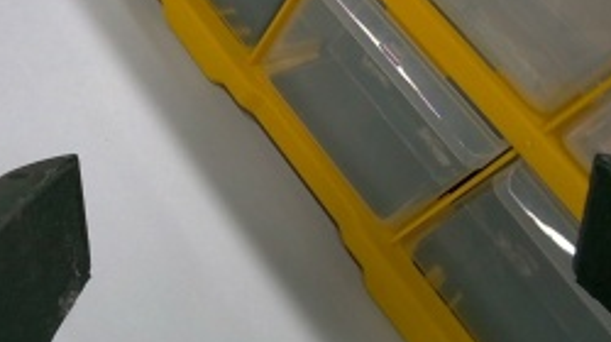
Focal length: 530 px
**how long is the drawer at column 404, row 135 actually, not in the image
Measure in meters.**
Probably 0.111 meters.

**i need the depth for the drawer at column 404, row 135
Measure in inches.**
The depth is 9.6 inches.

